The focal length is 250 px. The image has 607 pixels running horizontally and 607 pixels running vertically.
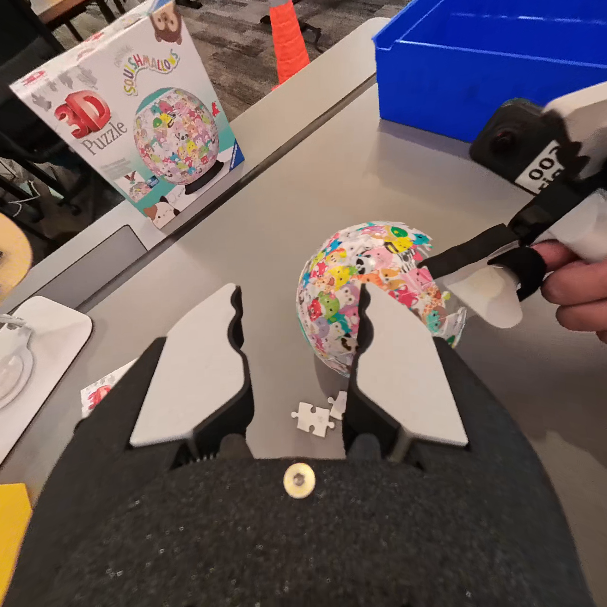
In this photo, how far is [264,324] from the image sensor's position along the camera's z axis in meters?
0.30

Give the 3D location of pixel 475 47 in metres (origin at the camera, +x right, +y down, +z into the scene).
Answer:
(0.277, -0.413, 0.411)

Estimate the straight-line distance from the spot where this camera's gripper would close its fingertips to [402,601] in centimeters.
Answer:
12.0

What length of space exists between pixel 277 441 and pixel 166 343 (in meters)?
0.20

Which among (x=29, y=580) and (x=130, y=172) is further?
(x=130, y=172)

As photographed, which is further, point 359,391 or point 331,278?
point 331,278

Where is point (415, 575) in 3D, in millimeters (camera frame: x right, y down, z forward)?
(17, 41, 38)

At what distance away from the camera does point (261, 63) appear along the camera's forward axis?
6.594ft

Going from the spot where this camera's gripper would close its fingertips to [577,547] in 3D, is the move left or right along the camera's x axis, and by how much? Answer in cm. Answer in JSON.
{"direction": "right", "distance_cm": 19.3}

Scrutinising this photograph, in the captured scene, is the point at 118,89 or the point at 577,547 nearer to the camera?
the point at 577,547

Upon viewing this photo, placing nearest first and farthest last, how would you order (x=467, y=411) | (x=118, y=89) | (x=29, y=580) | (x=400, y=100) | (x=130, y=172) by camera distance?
1. (x=29, y=580)
2. (x=467, y=411)
3. (x=118, y=89)
4. (x=130, y=172)
5. (x=400, y=100)

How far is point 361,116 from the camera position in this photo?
429mm

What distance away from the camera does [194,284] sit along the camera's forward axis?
353 millimetres

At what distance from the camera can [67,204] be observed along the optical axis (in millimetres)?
1708

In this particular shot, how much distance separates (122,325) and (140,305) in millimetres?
34

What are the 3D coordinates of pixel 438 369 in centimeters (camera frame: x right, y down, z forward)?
(4.1, 2.0, 7.8)

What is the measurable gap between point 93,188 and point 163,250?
6.393 ft

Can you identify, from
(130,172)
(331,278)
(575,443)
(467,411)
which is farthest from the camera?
(130,172)

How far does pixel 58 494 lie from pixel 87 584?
0.83 inches

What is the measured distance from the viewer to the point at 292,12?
1379 millimetres

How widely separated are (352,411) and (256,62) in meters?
2.80

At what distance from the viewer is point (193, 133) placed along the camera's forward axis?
0.37 metres

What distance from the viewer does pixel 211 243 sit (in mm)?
380

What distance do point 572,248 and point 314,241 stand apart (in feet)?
0.80

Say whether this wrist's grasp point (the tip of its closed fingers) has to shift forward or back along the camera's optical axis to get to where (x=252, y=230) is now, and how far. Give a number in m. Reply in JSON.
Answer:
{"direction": "forward", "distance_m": 0.229}

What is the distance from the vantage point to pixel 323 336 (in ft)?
0.57

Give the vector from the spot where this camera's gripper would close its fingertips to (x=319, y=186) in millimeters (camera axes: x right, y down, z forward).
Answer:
(25, -166, 239)
